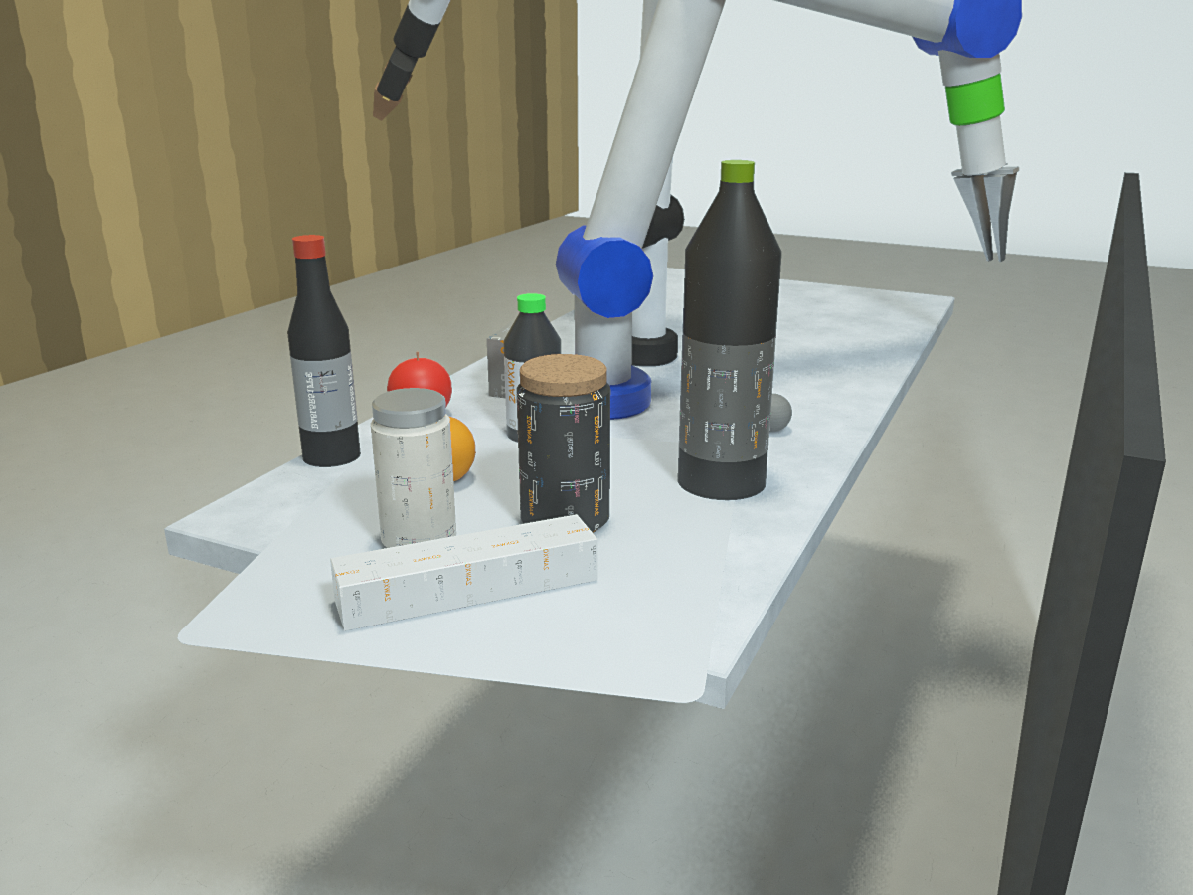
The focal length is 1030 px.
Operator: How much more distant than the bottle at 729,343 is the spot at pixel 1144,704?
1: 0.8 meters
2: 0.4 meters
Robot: 1: 0.8 meters
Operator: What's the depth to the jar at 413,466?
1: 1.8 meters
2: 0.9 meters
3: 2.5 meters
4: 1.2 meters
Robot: 2: 0.9 meters
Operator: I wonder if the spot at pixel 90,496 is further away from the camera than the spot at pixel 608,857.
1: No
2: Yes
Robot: 2: Yes
